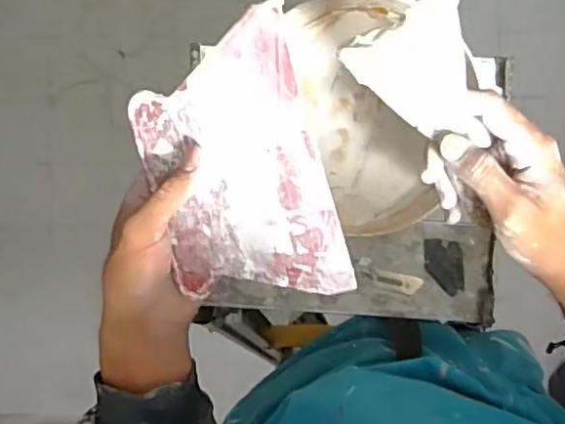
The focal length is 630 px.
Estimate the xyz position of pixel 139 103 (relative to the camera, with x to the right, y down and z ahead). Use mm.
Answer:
(-93, -70, 426)

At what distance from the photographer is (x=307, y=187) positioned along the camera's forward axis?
0.380 meters

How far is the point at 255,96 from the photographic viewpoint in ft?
1.285

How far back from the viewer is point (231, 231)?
0.403m

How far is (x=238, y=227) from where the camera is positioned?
40.1 centimetres

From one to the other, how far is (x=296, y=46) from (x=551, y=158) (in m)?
0.261

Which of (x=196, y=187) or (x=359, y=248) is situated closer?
(x=196, y=187)

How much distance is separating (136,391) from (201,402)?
4.8 cm

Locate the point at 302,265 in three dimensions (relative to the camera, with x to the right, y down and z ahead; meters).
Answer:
(0.012, 0.032, 0.383)

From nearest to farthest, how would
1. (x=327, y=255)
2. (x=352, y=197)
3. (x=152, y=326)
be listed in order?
(x=327, y=255)
(x=152, y=326)
(x=352, y=197)

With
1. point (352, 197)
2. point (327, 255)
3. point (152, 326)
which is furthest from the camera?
point (352, 197)

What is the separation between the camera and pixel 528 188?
0.388m

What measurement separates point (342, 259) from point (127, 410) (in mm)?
183

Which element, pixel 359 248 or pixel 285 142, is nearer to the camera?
pixel 285 142

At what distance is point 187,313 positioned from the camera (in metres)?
0.436

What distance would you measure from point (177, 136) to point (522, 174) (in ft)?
0.725

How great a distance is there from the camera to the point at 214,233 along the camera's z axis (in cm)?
40.9

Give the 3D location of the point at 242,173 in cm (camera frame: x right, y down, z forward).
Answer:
(-2.5, -2.4, 39.9)

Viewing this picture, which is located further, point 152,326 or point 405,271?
point 405,271

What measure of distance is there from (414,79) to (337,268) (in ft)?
0.415

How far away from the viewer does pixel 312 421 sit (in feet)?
1.341

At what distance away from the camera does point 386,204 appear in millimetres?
577

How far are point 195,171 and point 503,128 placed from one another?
0.641ft
